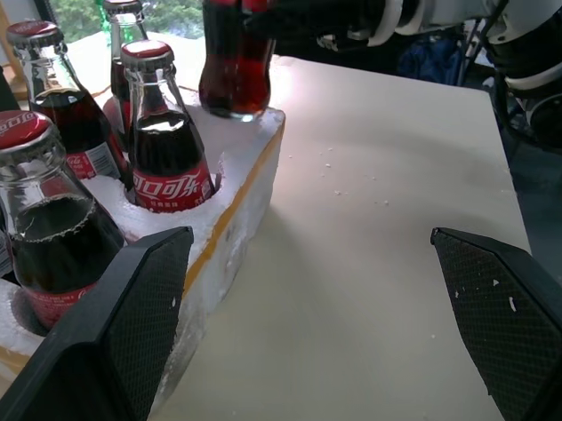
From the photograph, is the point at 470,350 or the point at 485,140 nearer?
the point at 470,350

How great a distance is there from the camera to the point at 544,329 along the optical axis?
5.9 cm

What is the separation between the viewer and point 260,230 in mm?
327

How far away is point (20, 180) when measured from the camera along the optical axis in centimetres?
12.0

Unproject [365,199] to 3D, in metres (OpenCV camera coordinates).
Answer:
(0.090, -0.012, 0.374)

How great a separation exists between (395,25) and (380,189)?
0.631 ft

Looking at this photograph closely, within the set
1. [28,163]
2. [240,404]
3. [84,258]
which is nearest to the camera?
[28,163]

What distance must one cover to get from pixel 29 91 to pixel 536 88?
0.376 meters

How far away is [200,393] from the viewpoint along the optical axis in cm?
22.2

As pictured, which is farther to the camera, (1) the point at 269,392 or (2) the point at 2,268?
(1) the point at 269,392

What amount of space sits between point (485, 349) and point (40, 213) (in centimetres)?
14.8

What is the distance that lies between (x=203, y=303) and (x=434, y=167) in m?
0.337

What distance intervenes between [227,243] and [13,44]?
0.163 metres

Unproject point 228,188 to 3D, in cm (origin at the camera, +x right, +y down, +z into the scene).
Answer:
(-3.4, -1.4, 22.7)

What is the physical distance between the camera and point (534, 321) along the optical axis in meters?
0.061

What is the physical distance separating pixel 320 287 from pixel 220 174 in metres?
0.124

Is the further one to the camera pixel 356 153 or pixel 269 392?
pixel 356 153

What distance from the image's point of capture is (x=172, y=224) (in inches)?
7.93

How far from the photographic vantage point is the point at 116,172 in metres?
0.242

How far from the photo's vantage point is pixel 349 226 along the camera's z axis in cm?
34.3

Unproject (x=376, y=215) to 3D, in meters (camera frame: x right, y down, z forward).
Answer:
(0.097, 0.005, 0.356)

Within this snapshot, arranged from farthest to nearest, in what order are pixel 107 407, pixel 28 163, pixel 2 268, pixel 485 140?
pixel 485 140, pixel 2 268, pixel 28 163, pixel 107 407

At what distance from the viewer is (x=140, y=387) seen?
0.218 ft
